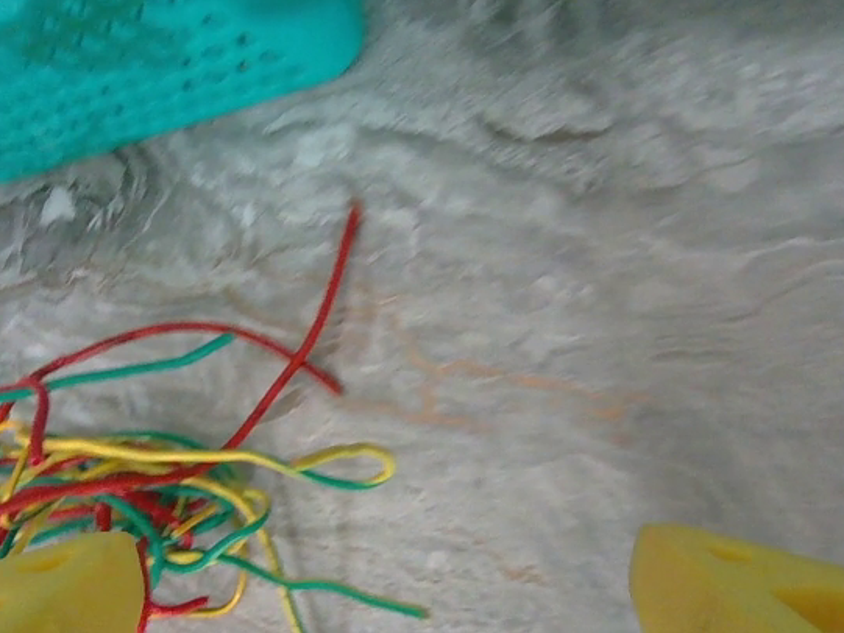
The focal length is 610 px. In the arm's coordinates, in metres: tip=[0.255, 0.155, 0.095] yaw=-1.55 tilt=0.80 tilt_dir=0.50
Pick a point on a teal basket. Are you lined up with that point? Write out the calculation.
Teal basket: at (111, 47)
Spot straight below the gripper: (514, 522)
Gap right in the image ≈ -0.081 m
Gap up in the image ≈ 0.127 m
Image right, in the arm's axes = (cos(yaw), sin(yaw)) = (cos(-1.55), sin(-1.55)) = (0.021, -1.000)
Image up, in the arm's axes = (-sin(yaw), cos(yaw)) = (1.000, 0.021)
Move = gap right × image right + gap up × image up = -0.081 × (0.021, -1.000) + 0.127 × (1.000, 0.021) = (0.125, 0.084) m
Goal = tip + move = (0.255, 0.155) + (0.125, 0.084) = (0.380, 0.239) m
Length of the move = √(0.125² + 0.084²) = 0.151 m
Lined up (within 0.02 m)? 0.151 ≥ 0.02, so no
